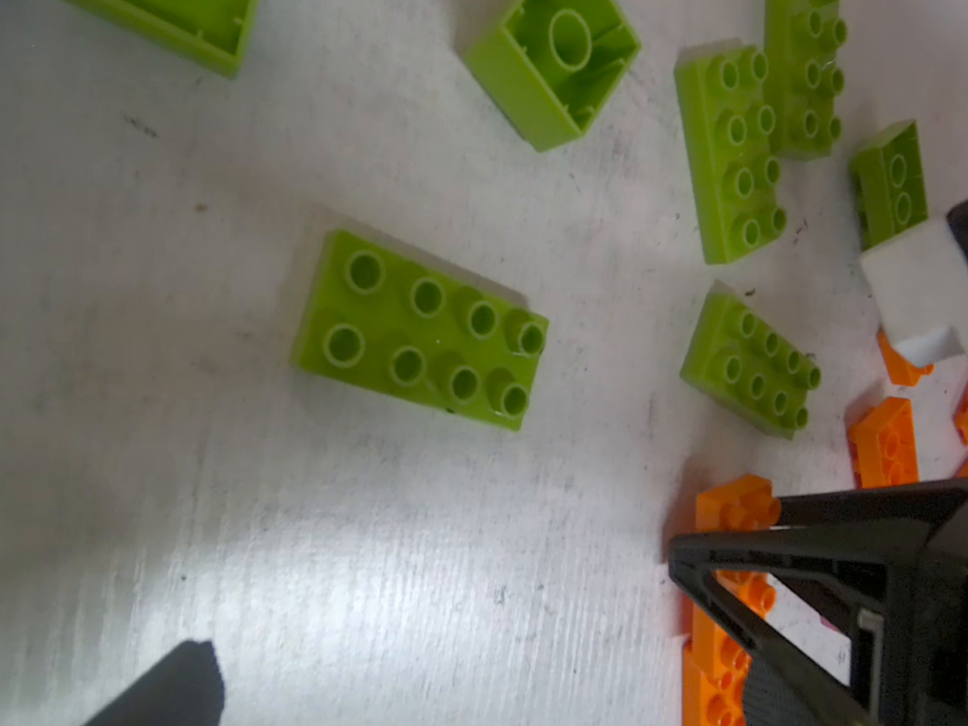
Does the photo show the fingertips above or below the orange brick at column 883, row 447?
The fingertips appear below the orange brick at column 883, row 447 in the photo.
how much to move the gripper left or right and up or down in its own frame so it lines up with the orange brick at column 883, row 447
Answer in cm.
You'd move 18.5 cm to the right and 5.7 cm down.
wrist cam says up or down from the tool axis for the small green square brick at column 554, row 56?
Up, toward the small green square brick at column 554, row 56.
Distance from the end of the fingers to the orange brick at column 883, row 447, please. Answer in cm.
The gap is 24.1 cm.
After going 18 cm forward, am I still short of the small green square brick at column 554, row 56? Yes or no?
no
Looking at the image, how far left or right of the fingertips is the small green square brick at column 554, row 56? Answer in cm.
Approximately 1.7 cm to the right.
